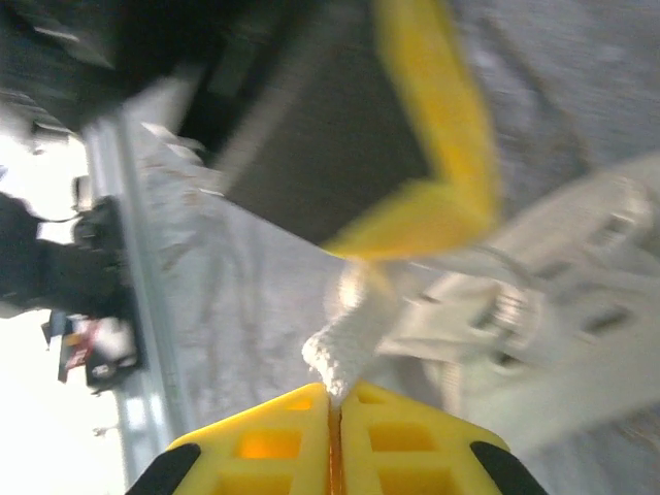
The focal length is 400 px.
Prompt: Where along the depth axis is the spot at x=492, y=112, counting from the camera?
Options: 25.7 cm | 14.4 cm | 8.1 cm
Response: 25.7 cm

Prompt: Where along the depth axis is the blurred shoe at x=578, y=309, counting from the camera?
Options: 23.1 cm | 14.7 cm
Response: 14.7 cm

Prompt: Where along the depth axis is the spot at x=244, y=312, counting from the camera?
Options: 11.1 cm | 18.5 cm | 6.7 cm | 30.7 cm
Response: 30.7 cm

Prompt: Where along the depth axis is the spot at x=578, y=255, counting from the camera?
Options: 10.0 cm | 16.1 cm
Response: 16.1 cm

